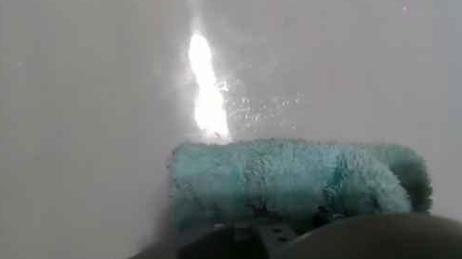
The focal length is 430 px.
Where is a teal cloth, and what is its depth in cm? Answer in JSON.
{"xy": [283, 178], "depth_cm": 15.7}
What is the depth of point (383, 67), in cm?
24.2
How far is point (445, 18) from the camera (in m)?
0.245
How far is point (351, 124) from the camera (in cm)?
23.8
